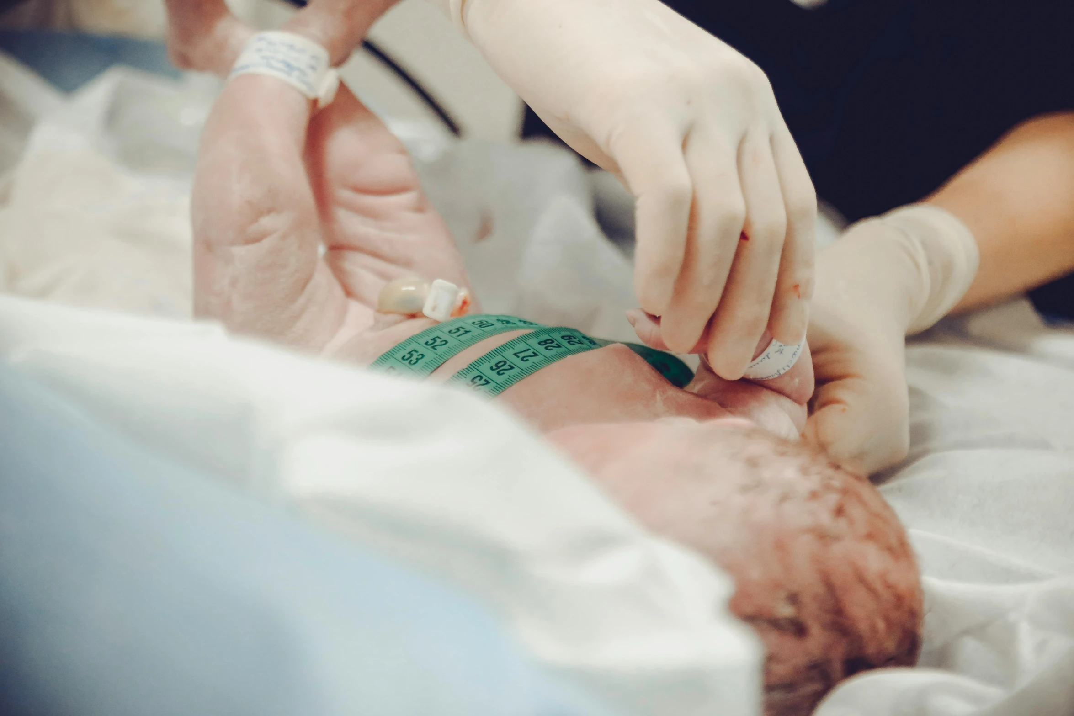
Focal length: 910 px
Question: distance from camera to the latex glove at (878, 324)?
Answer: About 35.5cm

